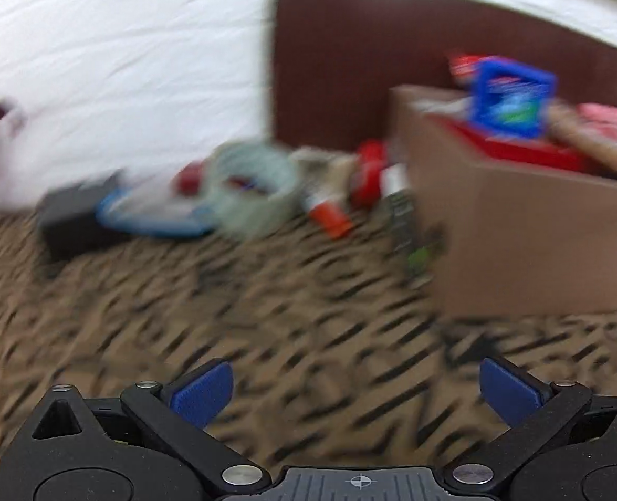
1. Give the pixel coordinates of the patterned cloth.
(185, 320)
2. how far away is point (274, 386) from the camera in this shot
216 millimeters
